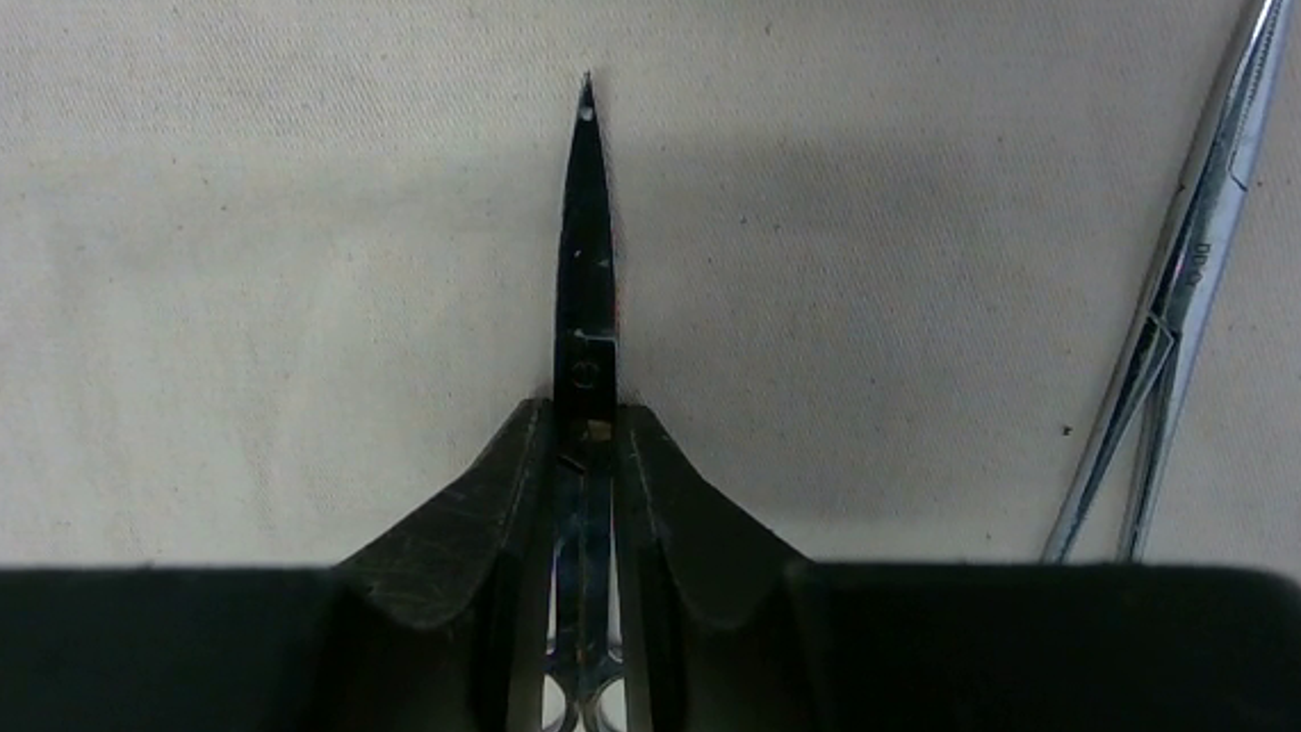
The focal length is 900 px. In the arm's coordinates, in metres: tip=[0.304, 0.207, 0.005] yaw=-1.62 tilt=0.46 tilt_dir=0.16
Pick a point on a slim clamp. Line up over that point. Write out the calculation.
Slim clamp: at (586, 254)
Where the gripper would land: (570, 410)
Gap right in the picture ≈ 0.004 m
Gap up in the picture ≈ 0.029 m
Picture right, in the arm's axes = (cos(yaw), sin(yaw)) = (cos(-1.62), sin(-1.62)) = (-0.049, -0.999)
Picture up, in the arm's axes = (-sin(yaw), cos(yaw)) = (0.999, -0.049)
Move = gap right × picture right + gap up × picture up = 0.004 × (-0.049, -0.999) + 0.029 × (0.999, -0.049) = (0.029, -0.005) m
Target = tip + move = (0.304, 0.207) + (0.029, -0.005) = (0.333, 0.202) m
Length of the move = √(0.029² + (-0.005)²) = 0.029 m
Lined up before the move (within 0.02 m)? 0.029 ≥ 0.02, so no
